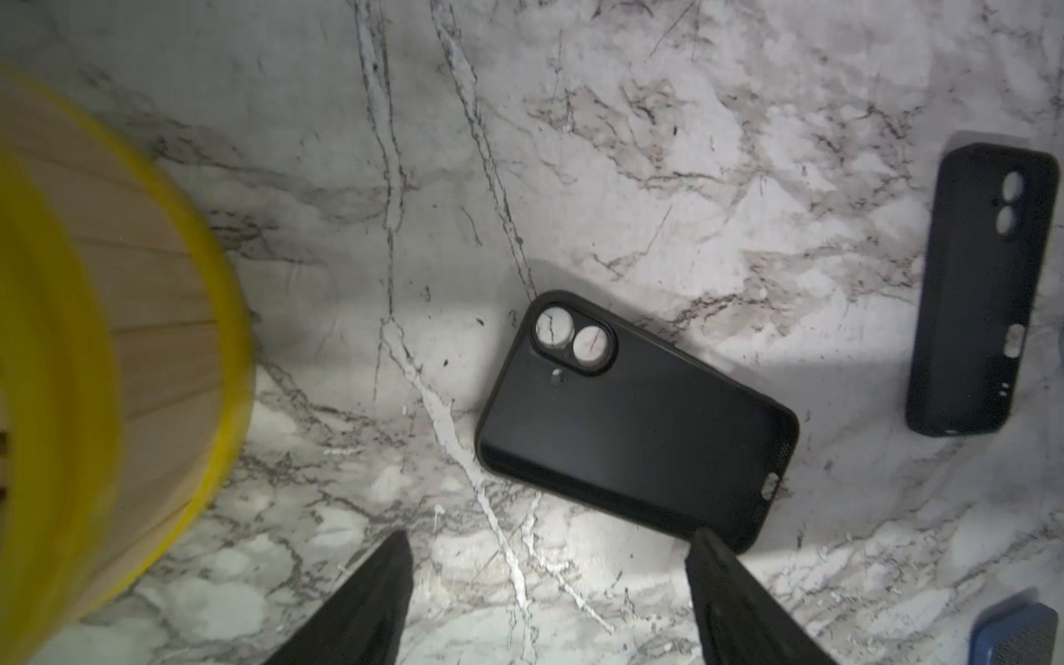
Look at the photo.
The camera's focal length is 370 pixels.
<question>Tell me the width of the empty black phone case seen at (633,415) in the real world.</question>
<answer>Around 3.0 inches.</answer>
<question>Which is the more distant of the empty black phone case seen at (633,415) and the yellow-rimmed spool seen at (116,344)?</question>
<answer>The empty black phone case.</answer>
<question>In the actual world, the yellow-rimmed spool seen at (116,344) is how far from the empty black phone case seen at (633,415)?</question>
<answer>Around 6.3 inches.</answer>
